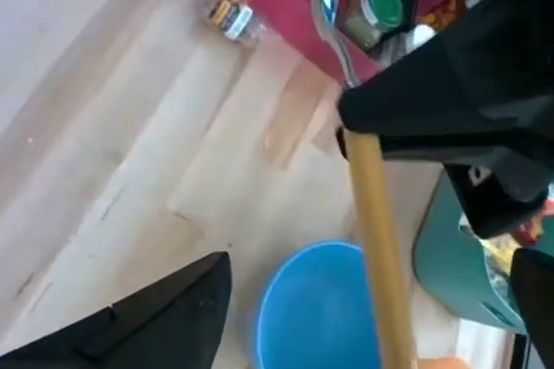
How far is the spice jar @ (372, 17) from my fingertips? [millimeters]
350 millimeters.

Do we move right or left to line up with the blue bowl @ (316, 361)?
Left.

Is the blue bowl @ (316, 361) higher or lower than the gripper's aim point in the wrist camera, and by what distance? [millimeters]
Down: 231 millimeters.

100 millimeters forward along the gripper axis — would that still leave it short of the blue bowl @ (316, 361)? Yes or no?
Yes.

